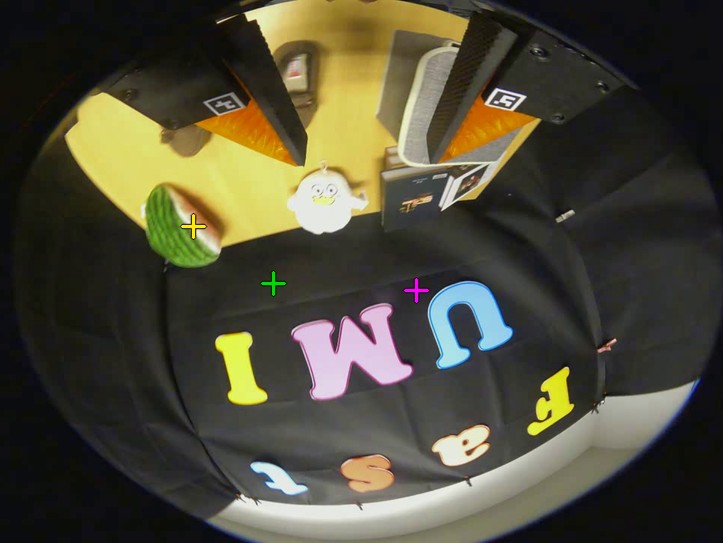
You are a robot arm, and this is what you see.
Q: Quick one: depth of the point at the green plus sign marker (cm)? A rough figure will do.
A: Roughly 89 cm.
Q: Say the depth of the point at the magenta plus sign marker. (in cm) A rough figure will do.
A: Roughly 89 cm.
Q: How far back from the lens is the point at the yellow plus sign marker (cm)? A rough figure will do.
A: Roughly 46 cm.
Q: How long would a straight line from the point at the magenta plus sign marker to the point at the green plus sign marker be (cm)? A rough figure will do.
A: Roughly 53 cm.
